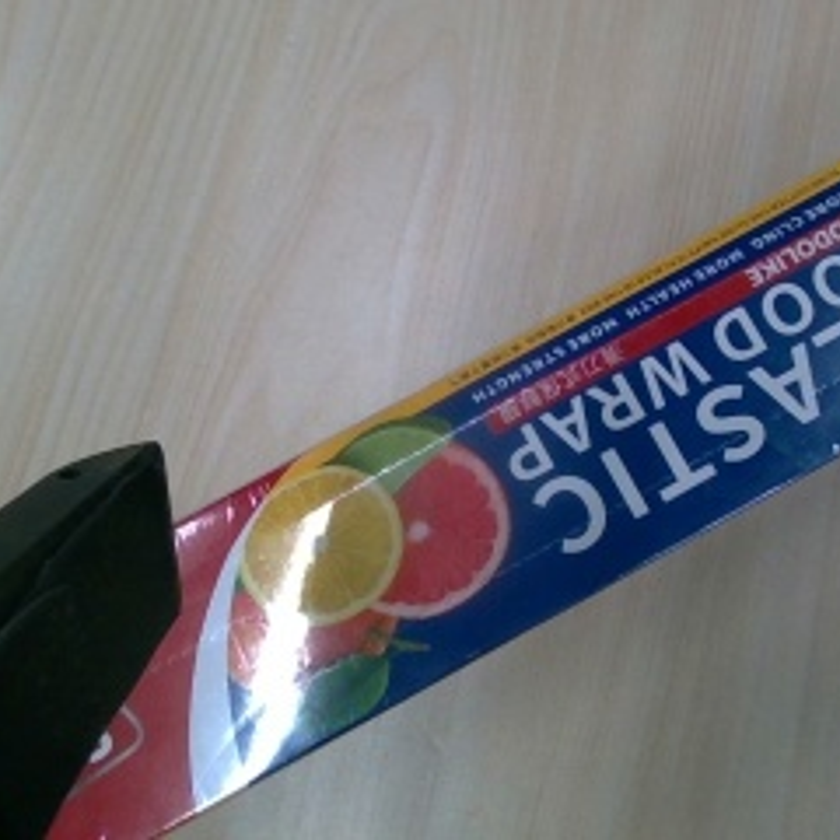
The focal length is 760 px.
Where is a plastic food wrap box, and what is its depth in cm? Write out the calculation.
Location: (677, 397)
Opposite edges: (568, 312), (691, 536)
Span in pixels = sqrt((691 - 568)^2 + (536 - 312)^2) = 256 px
True span ≈ 4.9 cm
Depth = focal length * true span / span in pixels = 760 * 4.9 / 256 = 14.5 cm
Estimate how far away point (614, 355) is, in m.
0.15
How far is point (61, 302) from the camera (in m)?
0.22
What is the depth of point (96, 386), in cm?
21.0
